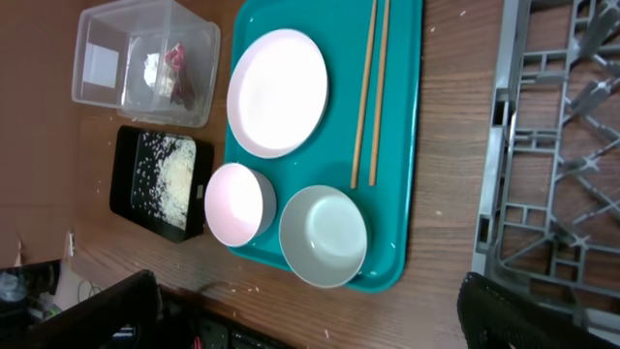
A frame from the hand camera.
[request] When you look at this photo, can you tell me which of the two, the surface at (303, 99) or the surface at (472, 212), is positioned farther away from the camera that took it?
Options: the surface at (303, 99) | the surface at (472, 212)
[reply] the surface at (303, 99)
[request] Please determine whether the surface at (431, 194) is closer to the camera than the surface at (298, 174).
Options: Yes | No
[reply] Yes
[request] Is the surface at (420, 31) at a shallower depth than the surface at (204, 59)?
Options: No | Yes
[reply] Yes
[request] At what distance from the camera does the surface at (336, 308) appear?
Options: 236 mm | 411 mm | 135 mm | 717 mm
[reply] 411 mm
